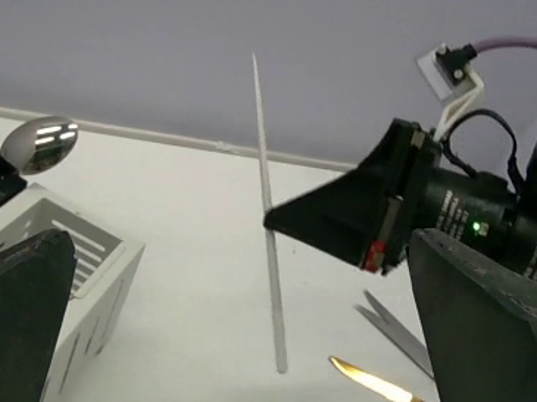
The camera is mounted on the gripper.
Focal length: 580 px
Operator: Current distance from fingertips to the silver spoon at x=40, y=143?
Robot: about 14.3 in
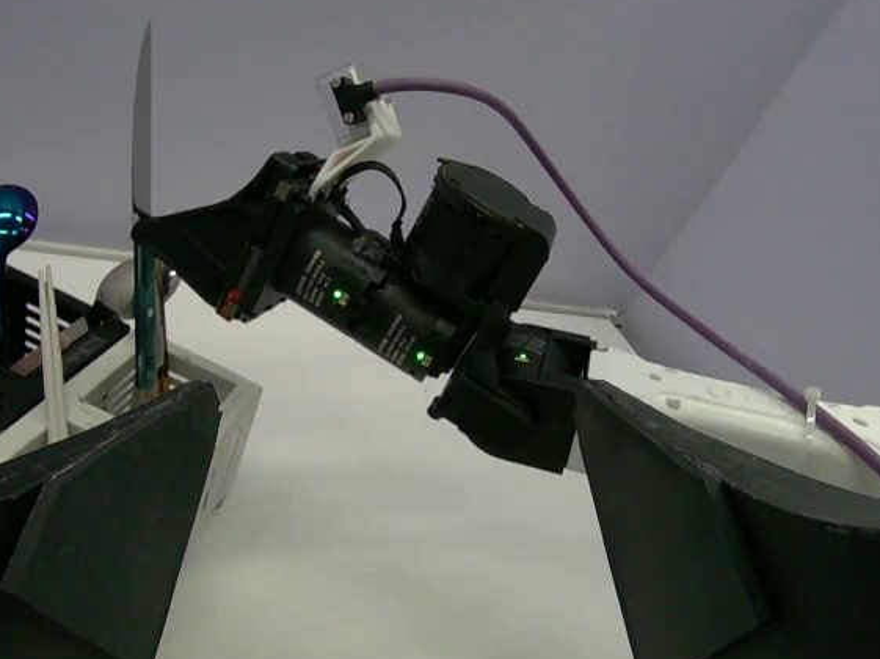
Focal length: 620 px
Operator: Current distance from fingertips to the silver spoon at x=116, y=292?
Robot: about 14.6 in
